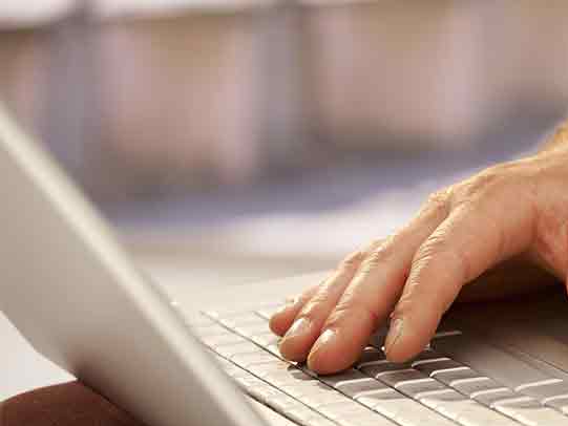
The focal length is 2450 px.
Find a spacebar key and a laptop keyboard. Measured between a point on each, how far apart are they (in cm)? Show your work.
Spacebar key: pixel (489, 360), depth ≈ 100.0 cm
Laptop keyboard: pixel (413, 396), depth ≈ 95.7 cm
Difference across the image ≈ 3.2 cm
Depth difference = 100.0 - 95.7 = 4.3 cm
Total distance = sqrt(difference across the image^2 + depth difference^2) = sqrt(3.2^2 + 4.3^2) = 5.4 cm
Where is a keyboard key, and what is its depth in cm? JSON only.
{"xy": [551, 424], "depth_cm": 90.9}
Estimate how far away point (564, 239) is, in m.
1.068
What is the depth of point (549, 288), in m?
1.098
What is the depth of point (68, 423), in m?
1.035
